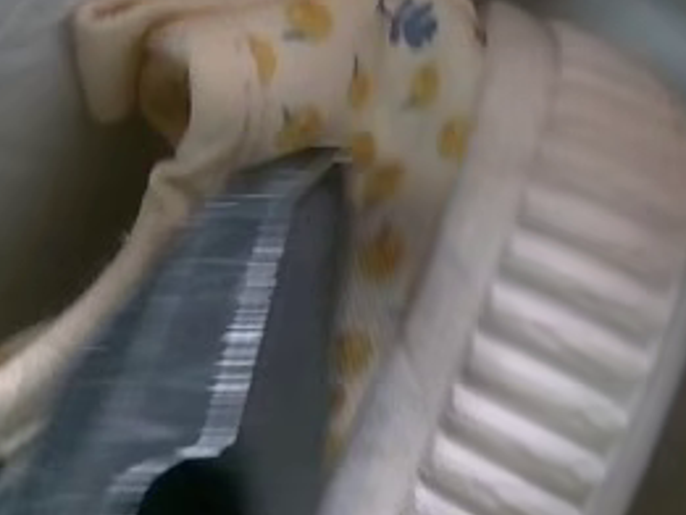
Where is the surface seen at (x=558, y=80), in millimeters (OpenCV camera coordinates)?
(23, -19, 108)

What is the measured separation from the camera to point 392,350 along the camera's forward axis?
10.0 cm

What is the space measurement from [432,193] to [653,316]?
0.02 metres

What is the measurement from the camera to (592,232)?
0.10 m

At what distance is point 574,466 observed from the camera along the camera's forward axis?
0.10 meters

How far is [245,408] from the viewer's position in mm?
64

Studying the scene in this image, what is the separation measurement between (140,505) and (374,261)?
45 mm

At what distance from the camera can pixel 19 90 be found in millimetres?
87

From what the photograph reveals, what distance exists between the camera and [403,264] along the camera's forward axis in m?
0.10

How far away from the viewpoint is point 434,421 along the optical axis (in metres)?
0.10

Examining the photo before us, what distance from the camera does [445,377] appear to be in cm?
9.9

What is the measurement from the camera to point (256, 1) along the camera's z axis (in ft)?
0.30

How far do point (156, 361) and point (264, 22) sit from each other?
0.04 metres

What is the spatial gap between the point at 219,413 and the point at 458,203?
4.5 centimetres

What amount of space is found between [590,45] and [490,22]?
0.45 inches

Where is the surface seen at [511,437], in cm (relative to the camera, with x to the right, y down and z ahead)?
(1.6, 1.7, 9.7)

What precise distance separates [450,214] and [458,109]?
1.1cm

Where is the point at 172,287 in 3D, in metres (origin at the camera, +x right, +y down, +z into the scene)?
(-0.012, 0.002, 0.075)
